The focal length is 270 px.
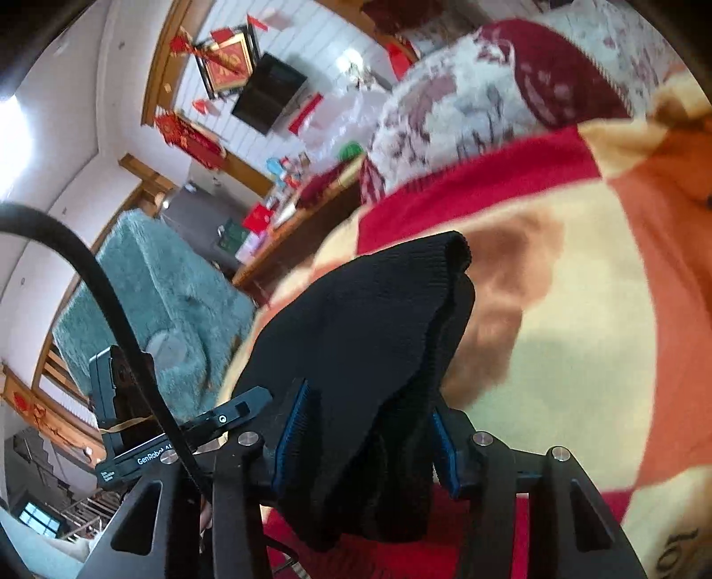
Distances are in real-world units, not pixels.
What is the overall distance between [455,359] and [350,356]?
106 mm

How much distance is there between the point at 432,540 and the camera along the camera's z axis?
11.7 cm

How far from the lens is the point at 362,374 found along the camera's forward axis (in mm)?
95

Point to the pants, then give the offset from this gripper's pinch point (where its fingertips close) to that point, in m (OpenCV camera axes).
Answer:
(370, 325), offset (0.003, -0.033, -0.029)

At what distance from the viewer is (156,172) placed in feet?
8.204

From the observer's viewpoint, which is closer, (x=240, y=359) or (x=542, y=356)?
(x=542, y=356)

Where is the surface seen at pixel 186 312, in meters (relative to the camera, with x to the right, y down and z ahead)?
(-0.396, -0.009, 0.548)

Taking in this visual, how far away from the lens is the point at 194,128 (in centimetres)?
187.0

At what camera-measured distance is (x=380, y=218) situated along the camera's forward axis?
0.354m

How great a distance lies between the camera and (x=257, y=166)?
2331 mm

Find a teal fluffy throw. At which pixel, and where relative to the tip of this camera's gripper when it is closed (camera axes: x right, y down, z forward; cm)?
(147, 303), offset (-54.0, -7.0, 42.3)

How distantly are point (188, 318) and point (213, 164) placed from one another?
261.7 cm

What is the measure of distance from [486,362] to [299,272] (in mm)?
447

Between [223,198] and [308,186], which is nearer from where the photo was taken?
[308,186]

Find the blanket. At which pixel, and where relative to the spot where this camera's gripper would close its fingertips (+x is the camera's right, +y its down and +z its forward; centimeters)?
(579, 312), offset (13.3, -3.9, -0.2)

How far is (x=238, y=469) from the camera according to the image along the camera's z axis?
0.063m

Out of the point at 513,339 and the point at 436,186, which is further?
the point at 436,186

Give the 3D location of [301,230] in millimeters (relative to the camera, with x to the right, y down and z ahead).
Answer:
(-215, -328, 993)

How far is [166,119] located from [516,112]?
303.2 centimetres

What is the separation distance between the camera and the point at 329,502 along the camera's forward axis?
0.264 feet
